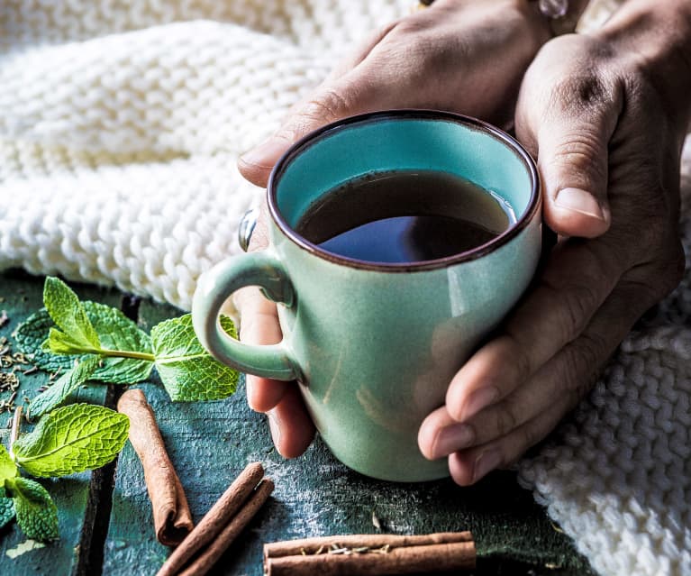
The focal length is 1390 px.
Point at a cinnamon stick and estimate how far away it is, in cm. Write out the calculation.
Location: (361, 543)
Edge pixels: (264, 548), (471, 535)
Size in pixels = sqrt((471 - 264)^2 + (548 - 535)^2) = 207 px
Real size: about 6.5 cm
Distance = focal length * real size / size in pixels = 1390 * 6.5 / 207 = 43.6 cm
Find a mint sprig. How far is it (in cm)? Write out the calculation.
Location: (120, 349)
Edge pixels: (19, 327), (237, 374)
Size in pixels = sqrt((237 - 19)^2 + (374 - 327)^2) = 223 px
Real size: about 8.2 cm
Distance = focal length * real size / size in pixels = 1390 * 8.2 / 223 = 51.1 cm
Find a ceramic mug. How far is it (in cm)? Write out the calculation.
Location: (378, 307)
Edge pixels: (316, 426), (457, 115)
Size in pixels = sqrt((457 - 316)^2 + (426 - 115)^2) = 341 px
Real size: about 10.2 cm
Distance = focal length * real size / size in pixels = 1390 * 10.2 / 341 = 41.6 cm
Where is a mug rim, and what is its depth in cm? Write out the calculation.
Location: (404, 116)
Edge pixels: (267, 192), (537, 187)
Size in pixels = sqrt((537 - 267)^2 + (192 - 187)^2) = 270 px
Real size: about 8.1 cm
Distance = focal length * real size / size in pixels = 1390 * 8.1 / 270 = 41.7 cm
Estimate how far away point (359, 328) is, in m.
0.402
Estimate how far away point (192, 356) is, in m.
0.493
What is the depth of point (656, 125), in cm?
50.2
